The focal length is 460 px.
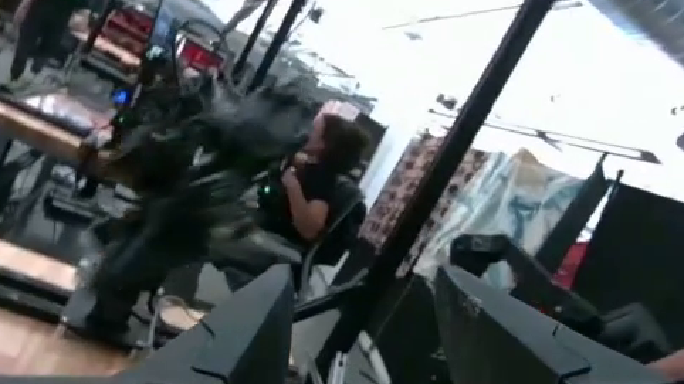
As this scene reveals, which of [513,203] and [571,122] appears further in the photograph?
[571,122]

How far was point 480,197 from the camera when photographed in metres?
3.022

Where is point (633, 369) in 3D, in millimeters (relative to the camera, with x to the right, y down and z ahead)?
(40, 24, 62)

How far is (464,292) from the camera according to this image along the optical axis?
3.47 inches

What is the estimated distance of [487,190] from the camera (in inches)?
117.29

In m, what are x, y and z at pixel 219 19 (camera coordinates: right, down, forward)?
(-1.310, -1.839, 4.910)

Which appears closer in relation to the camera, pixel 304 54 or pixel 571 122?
pixel 571 122

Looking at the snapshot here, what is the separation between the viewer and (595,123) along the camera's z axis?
4.192m

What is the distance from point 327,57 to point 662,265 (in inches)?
154.27

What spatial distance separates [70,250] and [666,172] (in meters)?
4.447

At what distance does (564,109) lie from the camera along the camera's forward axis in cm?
435.4

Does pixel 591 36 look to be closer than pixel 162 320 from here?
No

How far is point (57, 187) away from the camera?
2.541 metres

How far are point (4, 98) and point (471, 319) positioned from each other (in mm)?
1885

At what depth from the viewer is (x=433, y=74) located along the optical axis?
515.6 centimetres

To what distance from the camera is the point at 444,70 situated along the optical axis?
203.11 inches

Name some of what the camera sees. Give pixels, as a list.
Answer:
- seated person (324, 183)

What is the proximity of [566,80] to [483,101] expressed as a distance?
3.938 m
